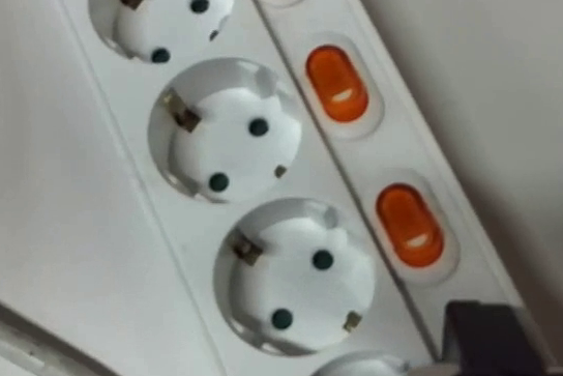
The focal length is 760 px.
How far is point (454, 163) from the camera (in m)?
0.223
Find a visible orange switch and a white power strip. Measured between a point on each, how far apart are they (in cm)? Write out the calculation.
Visible orange switch: at (409, 222), depth ≈ 18.7 cm
White power strip: at (313, 213), depth ≈ 19.5 cm
Difference across the image ≈ 2.4 cm
Depth difference = 19.5 - 18.7 = 0.8 cm
Distance = √(difference across the image² + depth difference²) = √(2.4² + 0.8²) = 2.5 cm
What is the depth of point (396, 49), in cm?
23.1
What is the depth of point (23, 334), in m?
0.215
